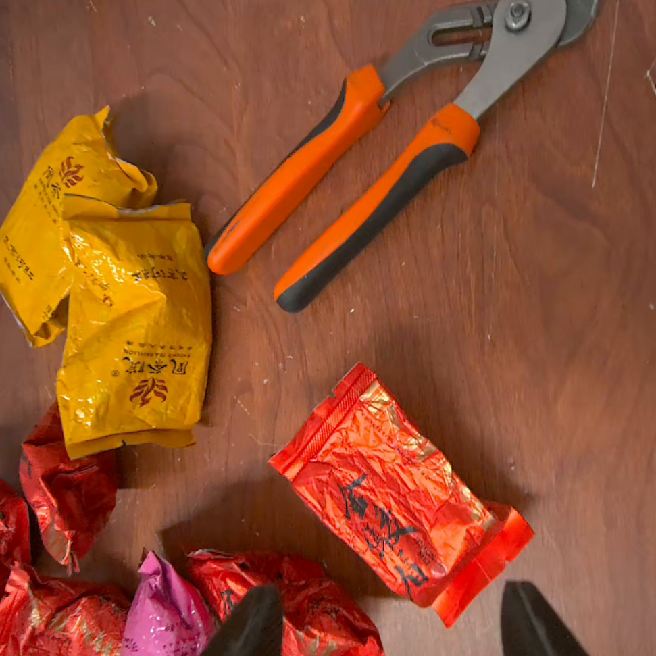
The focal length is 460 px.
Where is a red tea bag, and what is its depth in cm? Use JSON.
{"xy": [373, 477], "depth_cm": 17.6}
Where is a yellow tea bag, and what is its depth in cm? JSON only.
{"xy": [134, 368], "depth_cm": 19.2}
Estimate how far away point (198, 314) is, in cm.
21.0
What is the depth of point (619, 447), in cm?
17.7
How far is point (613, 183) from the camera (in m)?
0.18
